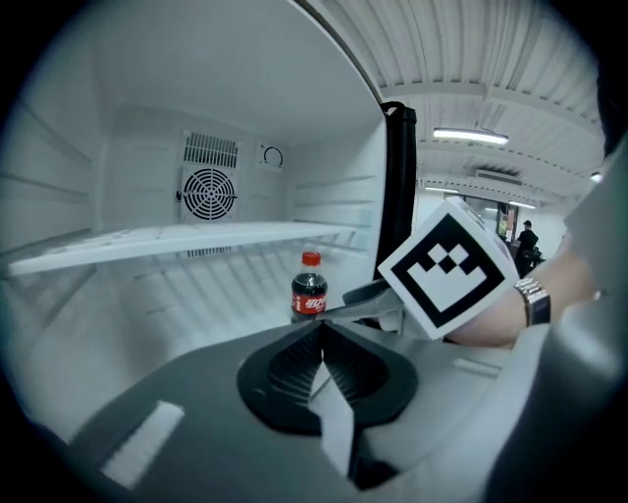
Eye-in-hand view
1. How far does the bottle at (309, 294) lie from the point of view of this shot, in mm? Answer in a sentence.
Measured from the camera, the bottle at (309, 294) is 222 mm away.
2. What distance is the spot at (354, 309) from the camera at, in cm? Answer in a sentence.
Looking through the camera, the spot at (354, 309) is about 14.7 cm away.
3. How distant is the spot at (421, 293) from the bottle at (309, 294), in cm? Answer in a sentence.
The spot at (421, 293) lies at a distance from the bottle at (309, 294) of about 16.4 cm.
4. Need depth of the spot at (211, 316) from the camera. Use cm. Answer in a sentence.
Relative to the camera, the spot at (211, 316) sits at a depth of 22.9 cm.
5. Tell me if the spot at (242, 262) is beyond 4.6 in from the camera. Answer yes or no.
Yes.
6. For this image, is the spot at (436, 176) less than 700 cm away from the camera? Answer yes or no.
Yes.
